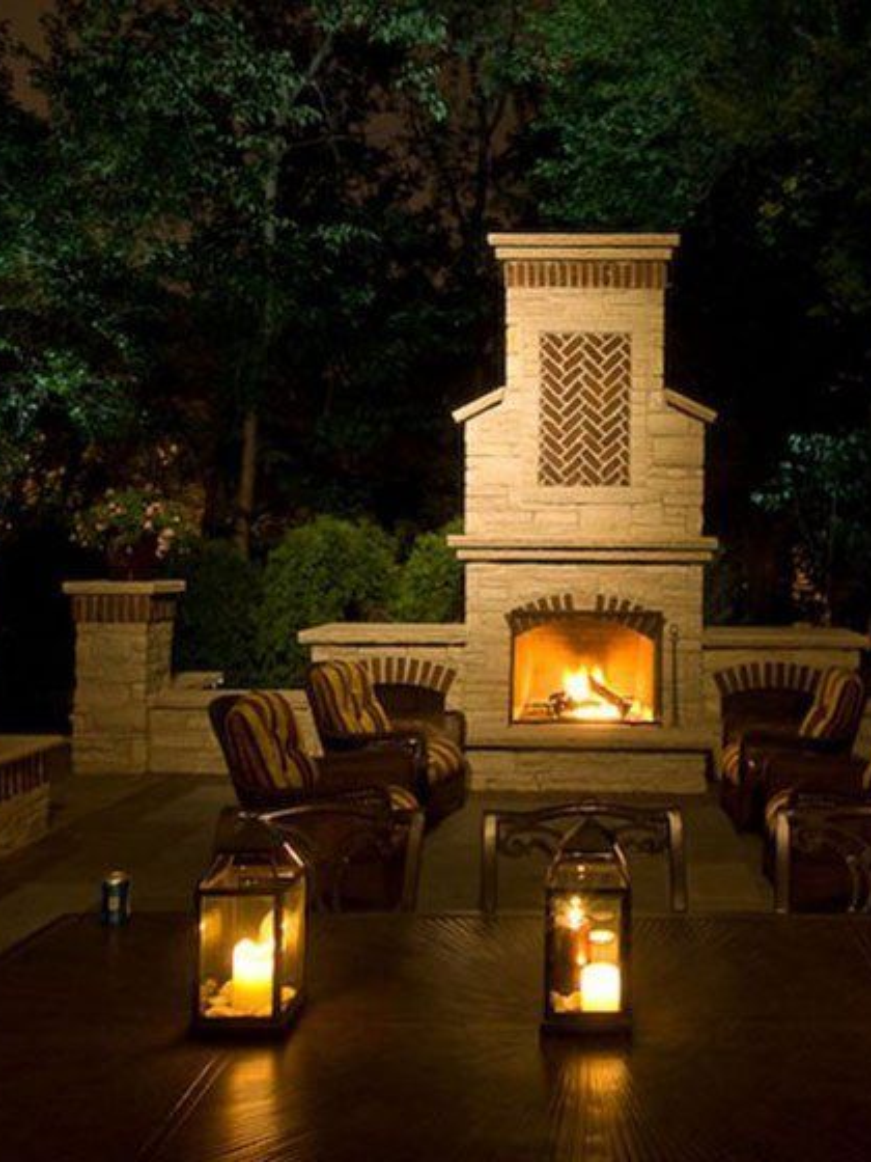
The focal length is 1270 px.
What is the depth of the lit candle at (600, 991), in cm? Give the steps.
Endpoints: (600, 961), (600, 1013)
True span ≈ 10.1 cm
Span in the image = 1013 - 961 = 52 px
Depth = focal length × true span / span in the image = 1270 × 10.1 / 52 = 246.7 cm
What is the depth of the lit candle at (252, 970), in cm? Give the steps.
Endpoints: (268, 911), (265, 1015)
True span ≈ 20.0 cm
Span in the image = √((268 - 265)² + (1015 - 911)²) = 104 px
Depth = focal length × true span / span in the image = 1270 × 20.0 / 104 = 244.2 cm
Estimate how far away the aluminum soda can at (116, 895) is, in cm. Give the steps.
Endpoints: (117, 870), (115, 926)
True span ≈ 13.7 cm
Span in the image = √((117 - 115)² + (926 - 870)²) = 56 px
Depth = focal length × true span / span in the image = 1270 × 13.7 / 56 = 310.7 cm
